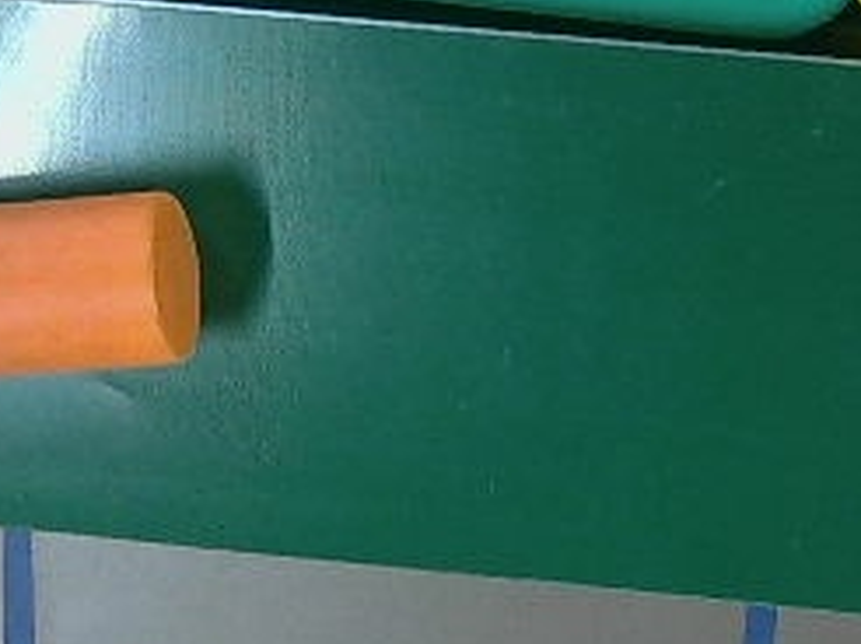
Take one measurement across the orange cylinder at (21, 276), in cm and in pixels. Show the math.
Real size ≈ 4.4 cm
Edges: (16, 205), (30, 373)
Size in pixels = √((30 − 16)² + (373 − 205)²) = 169 px
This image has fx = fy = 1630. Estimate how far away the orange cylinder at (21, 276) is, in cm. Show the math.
Depth = focal length × real size ÷ size in pixels = 1630 × 4.4 ÷ 169 = 42.4 cm
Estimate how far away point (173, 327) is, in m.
0.43
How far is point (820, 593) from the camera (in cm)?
44.5
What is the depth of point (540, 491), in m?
0.45
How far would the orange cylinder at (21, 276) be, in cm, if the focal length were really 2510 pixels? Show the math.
Depth = focal length × real size ÷ size in pixels = 2510 × 4.4 ÷ 169 = 65.3 cm
